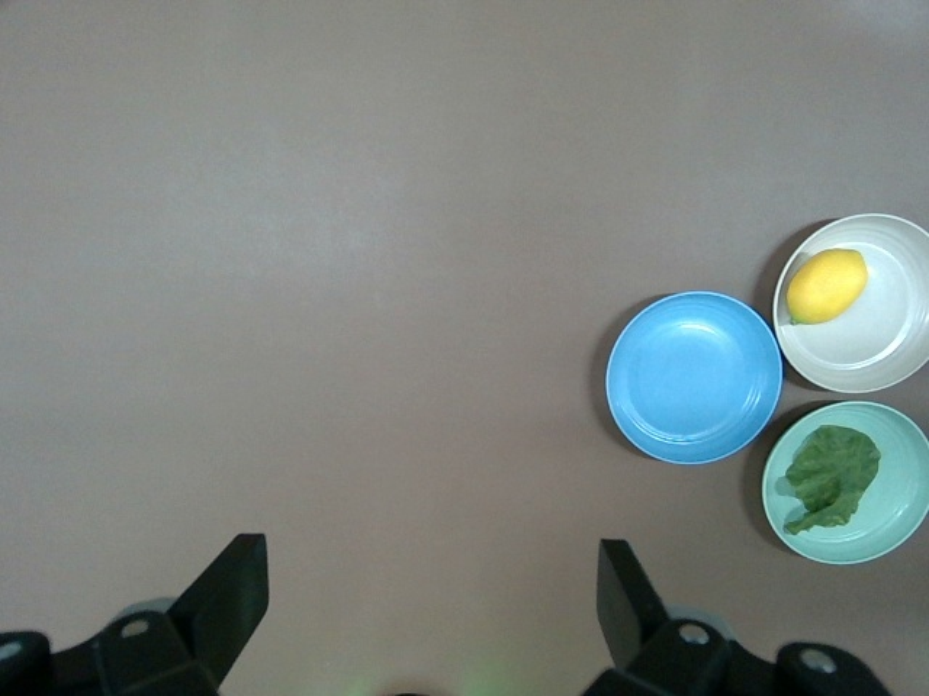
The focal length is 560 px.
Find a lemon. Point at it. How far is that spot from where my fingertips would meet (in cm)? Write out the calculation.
Where the fingertips would meet: at (433, 566), depth: about 16.4 cm
Lemon: at (826, 284), depth: about 57.3 cm
Ahead = object depth - fingertip depth = 57.3 - 16.4 = 40.9 cm
Right of the fingertips: about 37.7 cm
Down from the fingertips: about -13.4 cm
Straight-line distance = sqrt(ahead^2 + right^2 + down^2) = sqrt(40.9^2 + 37.7^2 + (-13.4)^2) = 57.2 cm
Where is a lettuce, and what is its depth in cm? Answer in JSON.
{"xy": [831, 476], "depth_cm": 65.1}
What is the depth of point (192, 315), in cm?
65.3
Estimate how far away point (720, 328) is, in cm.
63.6
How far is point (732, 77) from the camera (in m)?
0.606
